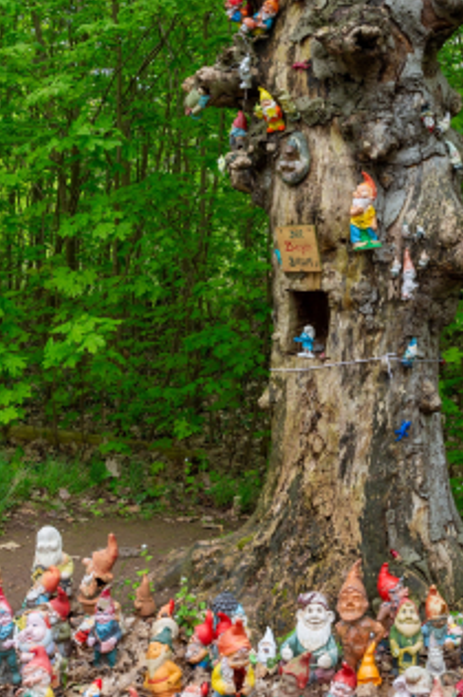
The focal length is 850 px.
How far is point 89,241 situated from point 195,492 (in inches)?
87.6

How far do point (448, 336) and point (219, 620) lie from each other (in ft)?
15.8

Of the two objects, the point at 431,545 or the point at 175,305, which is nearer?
the point at 431,545

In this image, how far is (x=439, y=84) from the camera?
4392 millimetres

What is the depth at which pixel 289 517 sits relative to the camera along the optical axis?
4393 millimetres

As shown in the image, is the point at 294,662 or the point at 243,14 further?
the point at 243,14

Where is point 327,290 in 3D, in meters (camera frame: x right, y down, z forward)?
(0.48, -0.30, 4.31)

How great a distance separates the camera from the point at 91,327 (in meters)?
5.98

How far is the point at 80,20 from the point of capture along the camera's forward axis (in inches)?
244

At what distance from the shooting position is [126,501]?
705cm

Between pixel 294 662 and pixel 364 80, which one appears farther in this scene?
pixel 364 80

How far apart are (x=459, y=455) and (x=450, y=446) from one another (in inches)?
15.5

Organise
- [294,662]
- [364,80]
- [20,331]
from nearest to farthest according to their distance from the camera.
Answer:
[294,662] → [364,80] → [20,331]

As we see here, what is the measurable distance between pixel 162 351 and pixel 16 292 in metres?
1.39

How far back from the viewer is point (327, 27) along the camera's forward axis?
413 centimetres

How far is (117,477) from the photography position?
7322 millimetres

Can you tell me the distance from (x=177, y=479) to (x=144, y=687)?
361 centimetres

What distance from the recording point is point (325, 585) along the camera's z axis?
4201 mm

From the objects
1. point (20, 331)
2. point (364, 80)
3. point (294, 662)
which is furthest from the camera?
point (20, 331)

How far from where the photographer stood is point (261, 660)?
367 centimetres

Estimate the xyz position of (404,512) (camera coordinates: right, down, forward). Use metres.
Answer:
(0.85, 0.78, 4.26)

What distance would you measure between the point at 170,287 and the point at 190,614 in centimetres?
382

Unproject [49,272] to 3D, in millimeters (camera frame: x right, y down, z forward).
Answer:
(-1366, -614, 6803)
